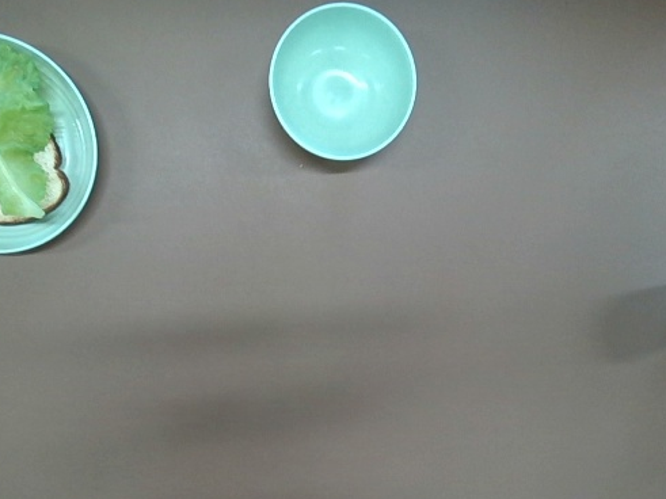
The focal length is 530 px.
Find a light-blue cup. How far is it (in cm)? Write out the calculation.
Location: (342, 73)
Endpoints: (269, 81), (415, 81)
Span in the image = 415 - 269 = 146 px
True span ~ 13.5 cm
Depth = focal length * true span / span in the image = 530 * 13.5 / 146 = 49.0 cm
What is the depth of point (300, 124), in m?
0.502
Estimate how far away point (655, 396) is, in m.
0.615
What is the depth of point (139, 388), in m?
0.567
